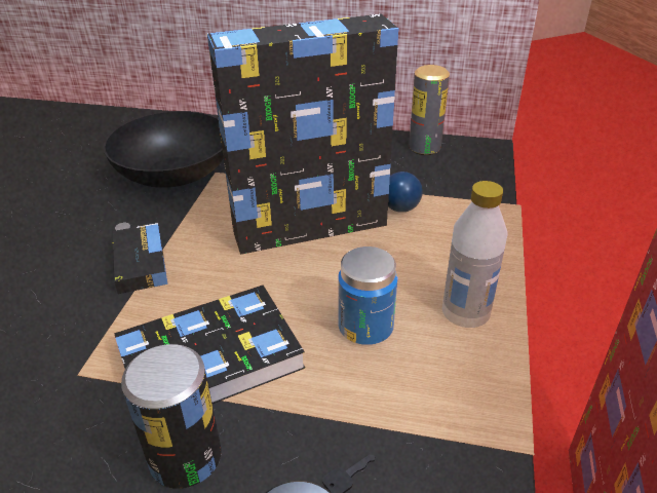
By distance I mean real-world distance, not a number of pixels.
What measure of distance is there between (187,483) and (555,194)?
7.115 ft

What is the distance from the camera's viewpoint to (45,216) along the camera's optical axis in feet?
2.884

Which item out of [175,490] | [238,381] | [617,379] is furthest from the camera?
[617,379]

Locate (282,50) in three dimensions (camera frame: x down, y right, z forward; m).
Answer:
(-0.209, -0.049, 0.658)

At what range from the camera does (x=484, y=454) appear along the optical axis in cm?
57.1

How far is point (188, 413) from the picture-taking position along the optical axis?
0.489m

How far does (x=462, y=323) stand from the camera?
695 millimetres

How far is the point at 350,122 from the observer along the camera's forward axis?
0.736 m

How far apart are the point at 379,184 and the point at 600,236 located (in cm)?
166.1

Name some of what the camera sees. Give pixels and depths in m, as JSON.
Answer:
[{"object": "ball", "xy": [403, 192], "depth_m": 0.837}, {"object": "bowl", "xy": [165, 148], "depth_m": 1.007}, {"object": "key", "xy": [344, 476], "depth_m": 0.552}, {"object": "bottle", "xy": [475, 258], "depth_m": 0.636}]

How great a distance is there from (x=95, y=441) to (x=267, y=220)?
32.8 cm

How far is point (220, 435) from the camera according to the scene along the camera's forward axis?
59.0cm

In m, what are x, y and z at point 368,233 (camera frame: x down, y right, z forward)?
(-0.017, 0.054, 0.838)

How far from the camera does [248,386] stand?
2.070ft

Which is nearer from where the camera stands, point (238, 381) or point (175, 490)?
point (175, 490)

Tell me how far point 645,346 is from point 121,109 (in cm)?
103.9

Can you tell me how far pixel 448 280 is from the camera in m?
0.684

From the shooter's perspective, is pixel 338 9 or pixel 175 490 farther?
pixel 338 9
